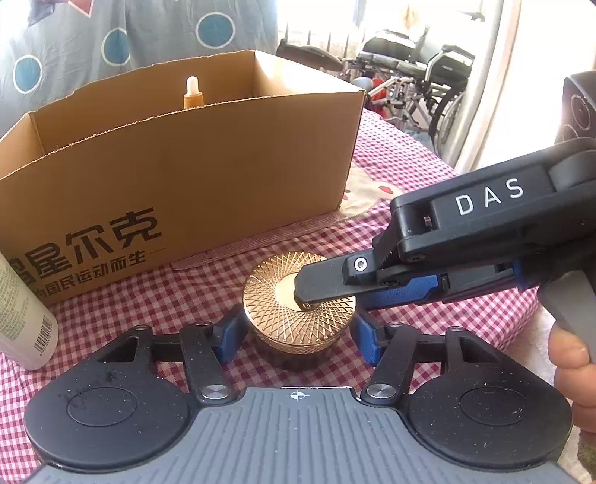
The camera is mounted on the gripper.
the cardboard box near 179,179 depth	0.15m
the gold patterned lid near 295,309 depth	0.12m
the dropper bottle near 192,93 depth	0.22m
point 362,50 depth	1.17m
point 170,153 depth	0.13m
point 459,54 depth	0.88m
